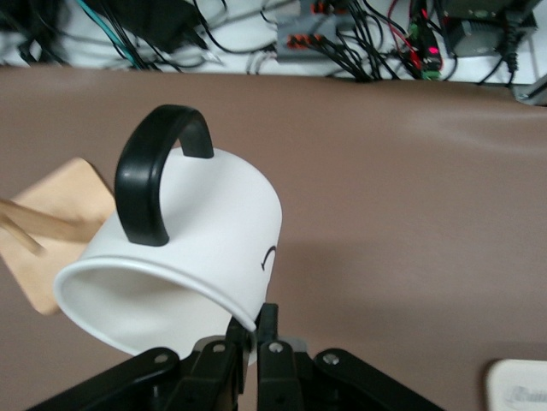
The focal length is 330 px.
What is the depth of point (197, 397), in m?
0.09
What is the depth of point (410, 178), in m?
0.50
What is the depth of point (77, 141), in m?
0.49
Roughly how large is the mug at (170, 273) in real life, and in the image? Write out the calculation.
Real size ≈ 11.5 cm
Endpoints: (128, 353), (233, 155)
Size in the image = √((233 − 128)² + (353 − 155)²) = 224 px
